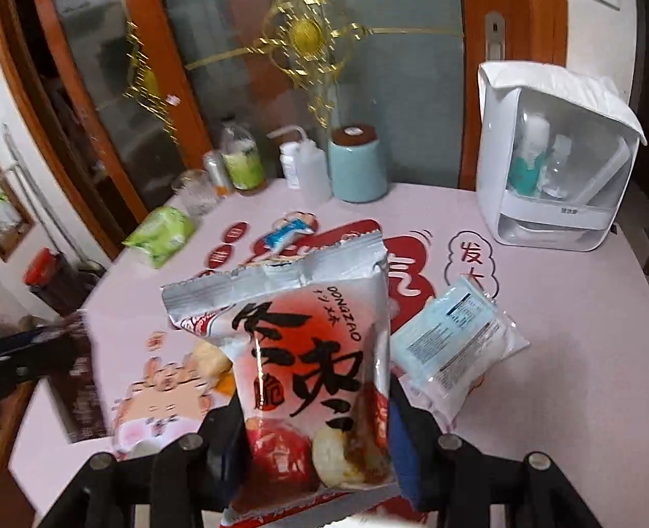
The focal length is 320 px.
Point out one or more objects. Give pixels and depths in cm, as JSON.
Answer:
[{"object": "pale blue packet", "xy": [457, 336], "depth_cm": 34.0}, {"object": "bench", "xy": [576, 305], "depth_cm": 37.3}, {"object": "red-and-silver bag", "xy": [303, 357], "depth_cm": 9.0}, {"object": "small blue sachet", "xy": [290, 230], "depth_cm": 55.3}, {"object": "green pack", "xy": [163, 235], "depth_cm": 59.6}]

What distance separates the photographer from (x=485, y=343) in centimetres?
31.8

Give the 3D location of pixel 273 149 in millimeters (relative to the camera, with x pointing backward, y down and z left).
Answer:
(-718, -278, 120)

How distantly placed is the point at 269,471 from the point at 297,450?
11mm

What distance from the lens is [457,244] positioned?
0.50m

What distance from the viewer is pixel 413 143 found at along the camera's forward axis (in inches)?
24.35

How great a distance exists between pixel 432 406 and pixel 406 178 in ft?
1.68

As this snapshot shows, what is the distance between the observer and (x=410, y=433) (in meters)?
0.08

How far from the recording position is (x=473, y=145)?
549 mm

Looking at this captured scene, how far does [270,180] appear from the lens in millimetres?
740

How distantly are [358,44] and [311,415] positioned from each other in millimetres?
617

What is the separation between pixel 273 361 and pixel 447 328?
0.31 m

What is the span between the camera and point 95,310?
0.53 metres

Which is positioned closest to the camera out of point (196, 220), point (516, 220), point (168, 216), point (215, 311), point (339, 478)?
point (339, 478)

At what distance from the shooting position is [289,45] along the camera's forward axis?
1.674 ft

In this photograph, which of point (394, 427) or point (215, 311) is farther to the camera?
point (215, 311)

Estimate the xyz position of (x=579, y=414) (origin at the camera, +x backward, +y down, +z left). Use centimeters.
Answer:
(-26.6, 17.6, -32.7)

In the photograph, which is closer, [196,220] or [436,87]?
[436,87]
